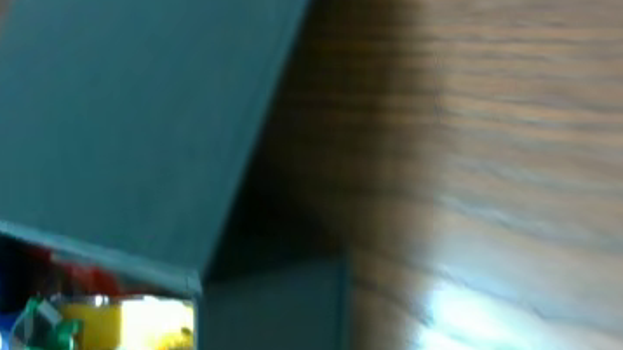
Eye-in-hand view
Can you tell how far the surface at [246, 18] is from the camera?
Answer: around 0.188m
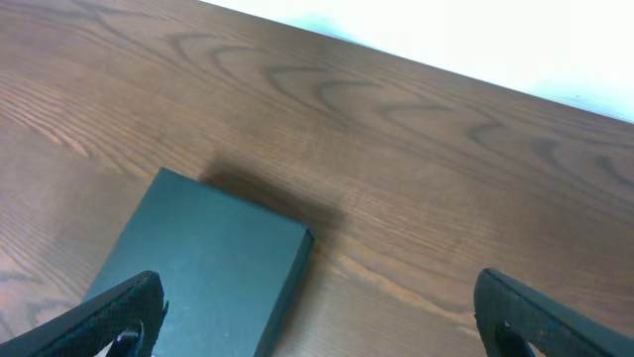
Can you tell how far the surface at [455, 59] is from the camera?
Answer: around 0.491m
